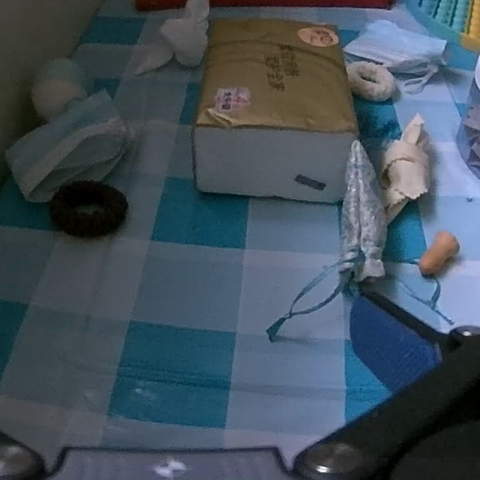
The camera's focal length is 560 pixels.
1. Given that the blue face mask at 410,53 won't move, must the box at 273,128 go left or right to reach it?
Right
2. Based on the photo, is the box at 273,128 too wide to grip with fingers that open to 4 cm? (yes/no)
Yes
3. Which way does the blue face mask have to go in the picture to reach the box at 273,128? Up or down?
Down
